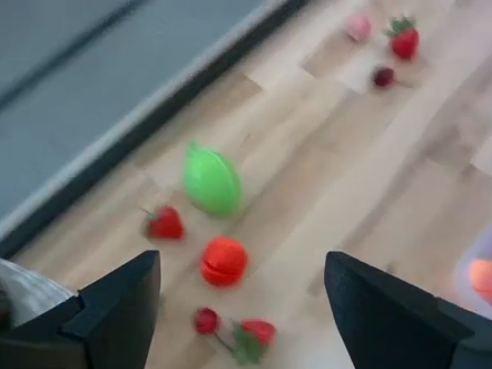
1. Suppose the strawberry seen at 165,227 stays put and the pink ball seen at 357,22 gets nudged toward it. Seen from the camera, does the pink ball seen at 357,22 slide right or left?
left
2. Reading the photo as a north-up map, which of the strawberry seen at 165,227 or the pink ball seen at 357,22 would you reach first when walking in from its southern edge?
the strawberry
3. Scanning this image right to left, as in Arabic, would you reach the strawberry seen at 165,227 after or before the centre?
after
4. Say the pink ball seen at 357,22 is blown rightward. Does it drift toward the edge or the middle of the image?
the edge
